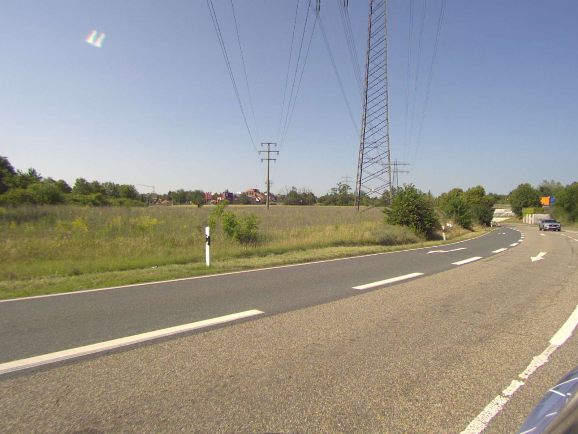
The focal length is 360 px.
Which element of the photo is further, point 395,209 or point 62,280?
point 395,209

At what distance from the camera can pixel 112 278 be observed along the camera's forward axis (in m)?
8.01

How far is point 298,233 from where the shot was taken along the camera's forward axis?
64.1 feet

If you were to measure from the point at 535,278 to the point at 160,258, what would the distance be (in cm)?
1021

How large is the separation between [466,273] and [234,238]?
368 inches

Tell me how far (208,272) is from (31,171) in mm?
59803

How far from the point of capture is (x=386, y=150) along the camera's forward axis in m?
61.9

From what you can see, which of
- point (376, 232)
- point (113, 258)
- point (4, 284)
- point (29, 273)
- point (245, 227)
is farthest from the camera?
point (376, 232)

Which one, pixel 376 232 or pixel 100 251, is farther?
pixel 376 232

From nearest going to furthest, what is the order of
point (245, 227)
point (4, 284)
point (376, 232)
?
point (4, 284) → point (245, 227) → point (376, 232)

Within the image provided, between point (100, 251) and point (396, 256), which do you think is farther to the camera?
point (396, 256)

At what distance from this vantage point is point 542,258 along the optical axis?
13.7 meters

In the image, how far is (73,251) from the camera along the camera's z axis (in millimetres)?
11205

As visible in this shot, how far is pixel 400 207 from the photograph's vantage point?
28.6 metres

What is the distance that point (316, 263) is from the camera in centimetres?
1135

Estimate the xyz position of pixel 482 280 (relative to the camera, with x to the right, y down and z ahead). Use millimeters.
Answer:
(4565, 1439, 8723)

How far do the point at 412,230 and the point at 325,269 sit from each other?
62.0 feet

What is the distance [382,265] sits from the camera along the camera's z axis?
11062 mm

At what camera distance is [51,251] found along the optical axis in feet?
36.1

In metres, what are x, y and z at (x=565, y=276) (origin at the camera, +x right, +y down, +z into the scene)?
(7.06, 1.46, 9.52)

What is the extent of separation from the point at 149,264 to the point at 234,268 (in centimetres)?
260

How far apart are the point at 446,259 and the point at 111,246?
39.9 feet

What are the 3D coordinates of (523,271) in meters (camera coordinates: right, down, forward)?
(6.56, 1.45, 10.35)
